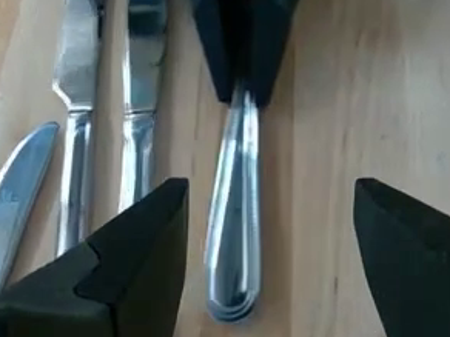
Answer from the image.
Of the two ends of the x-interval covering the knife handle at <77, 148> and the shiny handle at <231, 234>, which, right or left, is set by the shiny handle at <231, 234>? Right
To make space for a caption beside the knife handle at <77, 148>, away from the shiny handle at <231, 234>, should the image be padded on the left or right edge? Left
